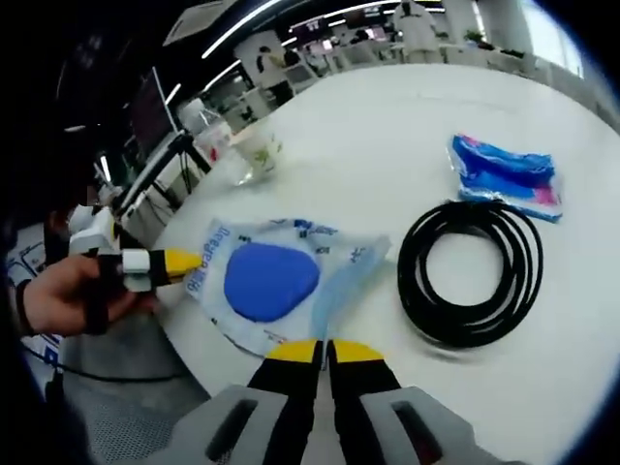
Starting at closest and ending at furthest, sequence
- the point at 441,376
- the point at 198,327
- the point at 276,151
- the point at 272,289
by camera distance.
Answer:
the point at 441,376
the point at 272,289
the point at 198,327
the point at 276,151

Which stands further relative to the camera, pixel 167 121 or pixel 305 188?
pixel 167 121

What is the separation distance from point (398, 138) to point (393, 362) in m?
0.273

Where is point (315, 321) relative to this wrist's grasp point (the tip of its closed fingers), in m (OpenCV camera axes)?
(-0.014, 0.003, 0.015)

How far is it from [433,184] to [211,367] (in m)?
0.288

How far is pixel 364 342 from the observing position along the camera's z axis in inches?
4.95

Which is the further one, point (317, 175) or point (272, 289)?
point (317, 175)

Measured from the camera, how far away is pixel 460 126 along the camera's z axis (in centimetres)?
21.9

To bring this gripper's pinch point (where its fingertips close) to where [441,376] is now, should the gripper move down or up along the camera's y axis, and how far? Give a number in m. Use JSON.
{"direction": "down", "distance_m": 0.030}

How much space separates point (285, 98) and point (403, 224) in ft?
10.597

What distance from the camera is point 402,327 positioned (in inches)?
4.78

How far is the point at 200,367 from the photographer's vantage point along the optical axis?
0.517 ft

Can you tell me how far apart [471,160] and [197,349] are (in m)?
0.350

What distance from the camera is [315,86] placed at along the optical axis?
728mm

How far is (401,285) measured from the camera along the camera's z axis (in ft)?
0.425

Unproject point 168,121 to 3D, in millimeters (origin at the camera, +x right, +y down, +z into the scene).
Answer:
(-403, -320, 366)

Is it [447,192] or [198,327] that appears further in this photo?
[198,327]

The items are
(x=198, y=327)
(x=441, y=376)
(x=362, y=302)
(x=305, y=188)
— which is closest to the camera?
(x=441, y=376)

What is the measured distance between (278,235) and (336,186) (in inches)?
3.48

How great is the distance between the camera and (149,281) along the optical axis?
0.513 feet

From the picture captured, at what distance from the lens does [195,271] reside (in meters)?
0.213

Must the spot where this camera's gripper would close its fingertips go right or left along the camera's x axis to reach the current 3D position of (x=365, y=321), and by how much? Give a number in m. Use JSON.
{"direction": "right", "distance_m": 0.022}

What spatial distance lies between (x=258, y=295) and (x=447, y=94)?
51.8cm

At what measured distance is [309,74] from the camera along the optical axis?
1.928 m

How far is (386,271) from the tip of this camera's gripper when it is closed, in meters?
0.055

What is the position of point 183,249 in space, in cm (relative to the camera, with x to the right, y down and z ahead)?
(-23.7, 1.4, 30.3)

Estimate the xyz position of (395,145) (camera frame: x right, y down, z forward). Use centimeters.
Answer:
(10.3, -12.8, 24.0)
